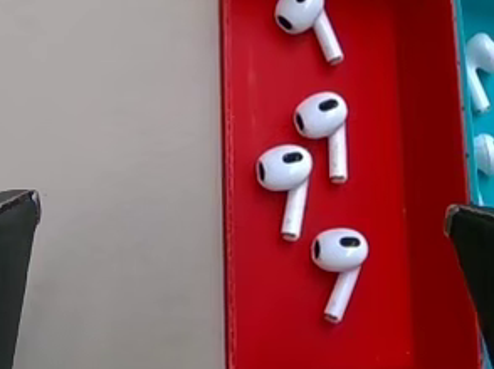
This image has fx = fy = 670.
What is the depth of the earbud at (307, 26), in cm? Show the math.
True size ~ 1.6 cm
Edge pixels: (287, 33), (329, 19)
Size in pixels = sqrt((329 - 287)**2 + (33 - 19)**2) = 44 px
Distance from the camera = focal length * true size / size in pixels = 670 * 1.6 / 44 = 24.4 cm
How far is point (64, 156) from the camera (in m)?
0.20
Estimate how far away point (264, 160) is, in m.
0.22
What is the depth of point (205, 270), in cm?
21.2
